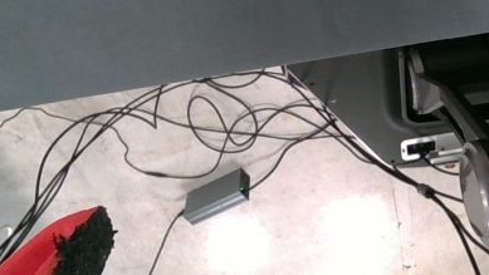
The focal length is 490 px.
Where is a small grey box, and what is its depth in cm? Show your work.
Location: (228, 191)
Edge pixels: (185, 211), (249, 181)
Size in the image = sqrt((249 - 185)^2 + (211 - 181)^2) = 71 px
Physical size: about 19.4 cm
Distance from the camera = focal length * physical size / size in the image = 490 * 19.4 / 71 = 133.9 cm
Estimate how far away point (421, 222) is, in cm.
142.9
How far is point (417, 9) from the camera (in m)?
0.223
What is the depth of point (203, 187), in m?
1.350
